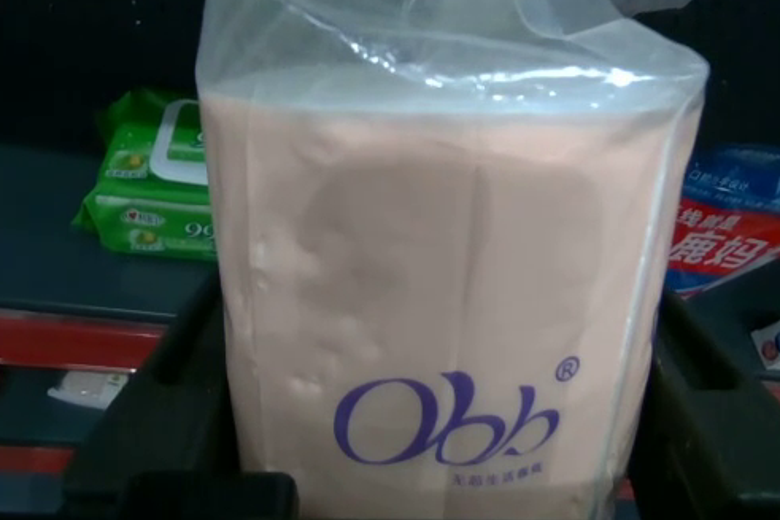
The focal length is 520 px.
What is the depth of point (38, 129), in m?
0.40
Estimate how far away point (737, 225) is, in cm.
35.4
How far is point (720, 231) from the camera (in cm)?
35.9
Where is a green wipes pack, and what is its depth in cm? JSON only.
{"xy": [146, 210], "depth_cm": 33.9}
